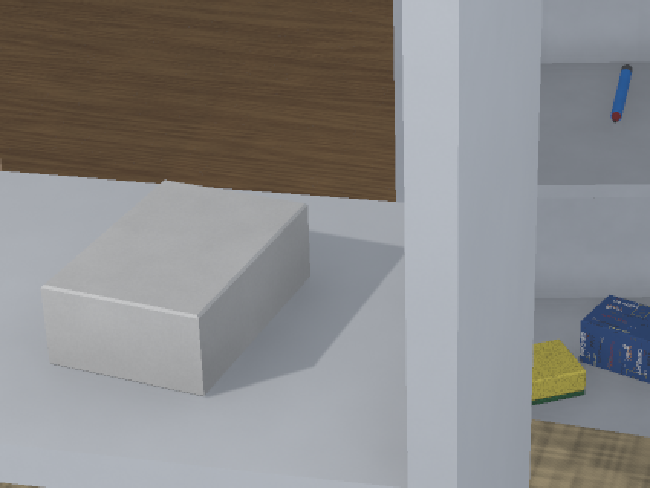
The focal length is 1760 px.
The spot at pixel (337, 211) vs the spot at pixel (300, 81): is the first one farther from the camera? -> nope
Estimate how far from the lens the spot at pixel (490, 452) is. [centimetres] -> 54.7
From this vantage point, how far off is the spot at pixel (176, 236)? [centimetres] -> 55.8
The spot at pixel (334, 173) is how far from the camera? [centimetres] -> 250.5
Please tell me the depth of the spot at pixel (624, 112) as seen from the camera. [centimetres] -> 187.3
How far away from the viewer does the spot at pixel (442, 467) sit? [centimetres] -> 47.7
